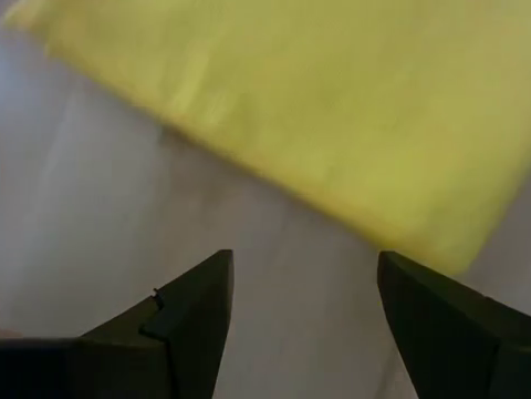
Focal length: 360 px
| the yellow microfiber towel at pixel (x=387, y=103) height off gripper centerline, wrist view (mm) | 44 up |
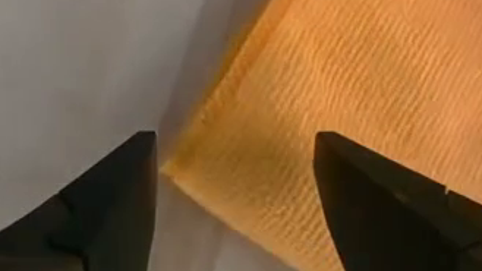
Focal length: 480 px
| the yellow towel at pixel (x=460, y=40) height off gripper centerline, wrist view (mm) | 15 up |
